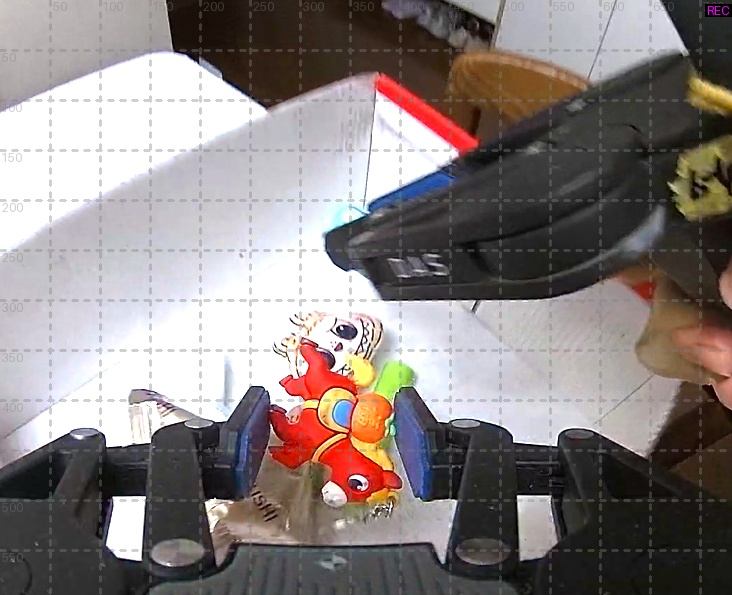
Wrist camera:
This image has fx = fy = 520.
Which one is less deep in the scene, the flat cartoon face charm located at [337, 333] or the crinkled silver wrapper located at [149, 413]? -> crinkled silver wrapper
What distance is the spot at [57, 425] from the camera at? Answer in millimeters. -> 237
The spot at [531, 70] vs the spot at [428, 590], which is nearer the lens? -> spot at [428, 590]
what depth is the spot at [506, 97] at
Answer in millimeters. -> 473
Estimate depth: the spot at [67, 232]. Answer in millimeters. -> 193
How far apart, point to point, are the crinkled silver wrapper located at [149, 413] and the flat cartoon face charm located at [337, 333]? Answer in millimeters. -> 97
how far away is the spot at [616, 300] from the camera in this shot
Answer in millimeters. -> 208
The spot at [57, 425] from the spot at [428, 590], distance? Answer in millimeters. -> 252
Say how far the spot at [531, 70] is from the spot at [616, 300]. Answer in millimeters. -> 321
